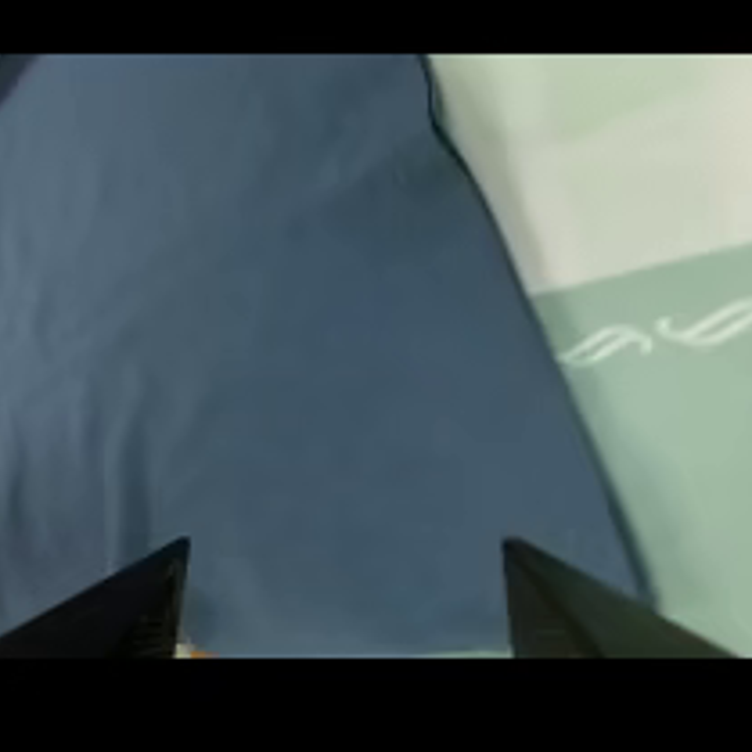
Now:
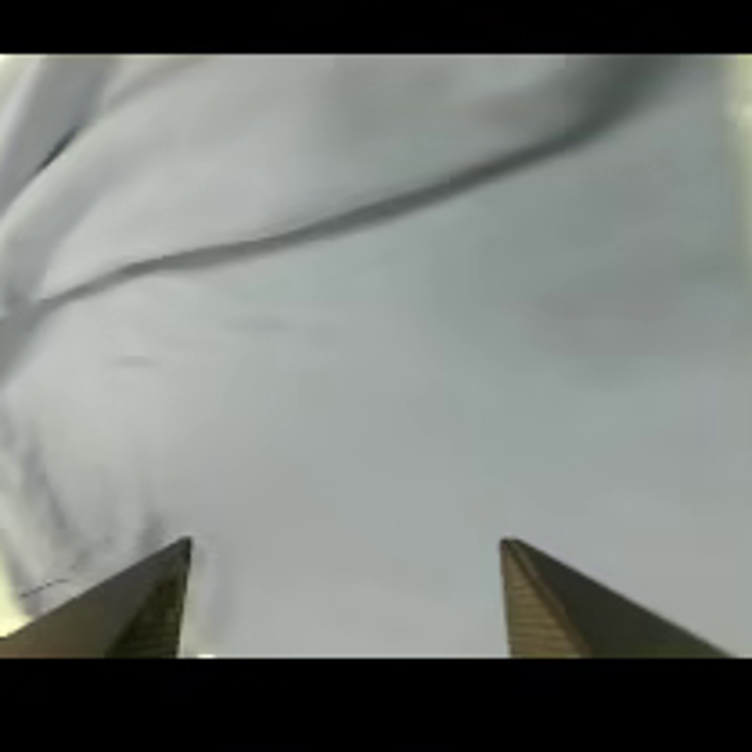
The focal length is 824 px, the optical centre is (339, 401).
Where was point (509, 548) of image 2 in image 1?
on the gripper
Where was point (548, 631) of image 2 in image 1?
on the gripper
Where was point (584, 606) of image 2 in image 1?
on the gripper
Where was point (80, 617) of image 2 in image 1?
on the gripper
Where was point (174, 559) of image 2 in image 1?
on the gripper
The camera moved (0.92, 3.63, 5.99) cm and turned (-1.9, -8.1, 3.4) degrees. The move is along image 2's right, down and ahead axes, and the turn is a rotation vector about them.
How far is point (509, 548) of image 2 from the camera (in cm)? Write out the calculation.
In image 1: it moves with the camera, so can't triangulate
Estimated depth: about 19.1 cm
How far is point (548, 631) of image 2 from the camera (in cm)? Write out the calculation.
In image 1: it moves with the camera, so can't triangulate
Estimated depth: about 16.5 cm
